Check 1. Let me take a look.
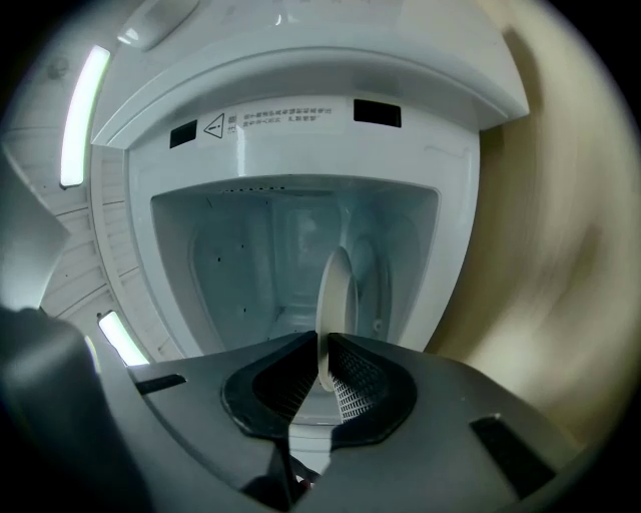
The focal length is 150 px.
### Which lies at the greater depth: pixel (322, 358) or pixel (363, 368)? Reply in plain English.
Probably pixel (322, 358).

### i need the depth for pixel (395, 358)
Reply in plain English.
The camera is 6.5 centimeters from pixel (395, 358).

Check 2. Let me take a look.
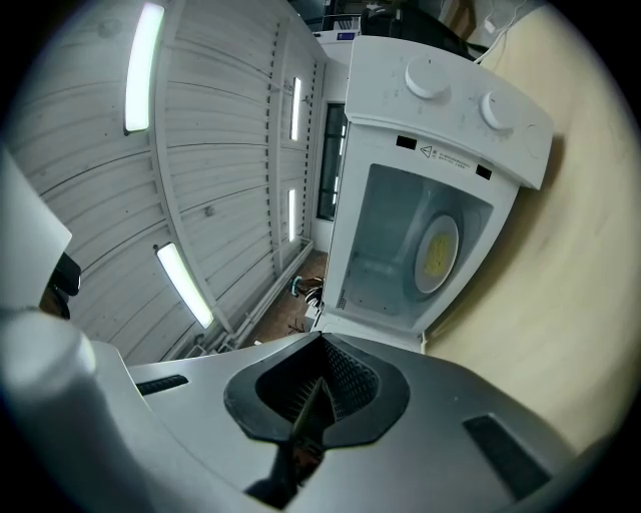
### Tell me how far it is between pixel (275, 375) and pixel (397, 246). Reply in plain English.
It comes to 41.9 centimeters.

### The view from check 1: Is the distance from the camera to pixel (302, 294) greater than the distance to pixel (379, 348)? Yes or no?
Yes.

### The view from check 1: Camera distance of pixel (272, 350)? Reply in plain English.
Estimated at 7.3 centimeters.

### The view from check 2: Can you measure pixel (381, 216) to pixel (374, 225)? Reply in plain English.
Close to 2.9 centimeters.

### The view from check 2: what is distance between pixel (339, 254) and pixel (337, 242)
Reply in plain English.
They're about 2.0 centimeters apart.

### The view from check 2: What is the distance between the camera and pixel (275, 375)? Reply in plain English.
The depth is 6.1 centimeters.

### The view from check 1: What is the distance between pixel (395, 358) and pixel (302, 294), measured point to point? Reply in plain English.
Best guess: 28.4 centimeters.

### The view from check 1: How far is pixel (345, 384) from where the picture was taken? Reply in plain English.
The camera is 8.5 centimeters from pixel (345, 384).

